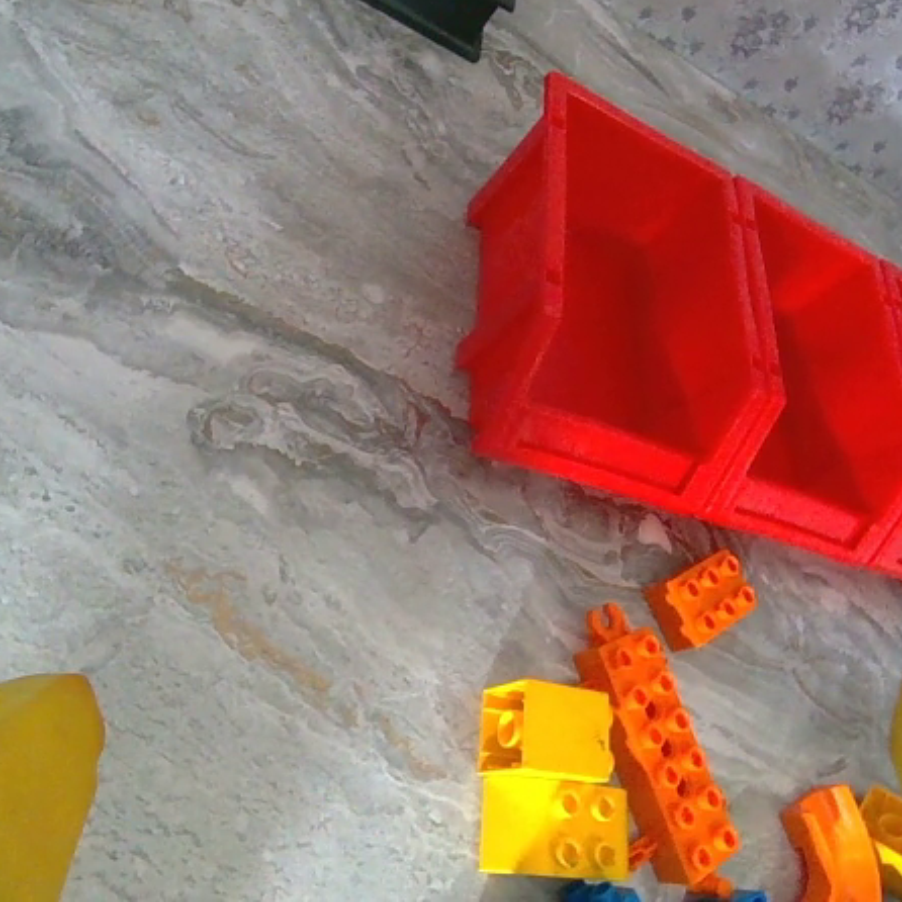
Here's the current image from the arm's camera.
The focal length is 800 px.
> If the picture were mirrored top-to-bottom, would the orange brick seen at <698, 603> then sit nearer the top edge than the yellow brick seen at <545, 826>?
no
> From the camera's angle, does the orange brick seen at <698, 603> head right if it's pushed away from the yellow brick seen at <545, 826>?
yes
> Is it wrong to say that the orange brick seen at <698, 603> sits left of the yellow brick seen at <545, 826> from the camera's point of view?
yes
